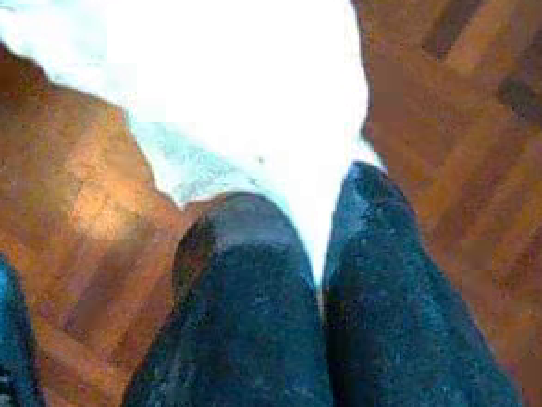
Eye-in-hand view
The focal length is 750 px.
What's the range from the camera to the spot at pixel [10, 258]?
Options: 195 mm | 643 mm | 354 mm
643 mm
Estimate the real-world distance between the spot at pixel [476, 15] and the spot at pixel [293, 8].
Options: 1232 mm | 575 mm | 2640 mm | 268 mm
575 mm
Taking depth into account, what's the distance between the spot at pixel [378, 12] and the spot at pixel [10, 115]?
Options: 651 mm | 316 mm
316 mm
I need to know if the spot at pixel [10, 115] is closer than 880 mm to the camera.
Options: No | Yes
Yes
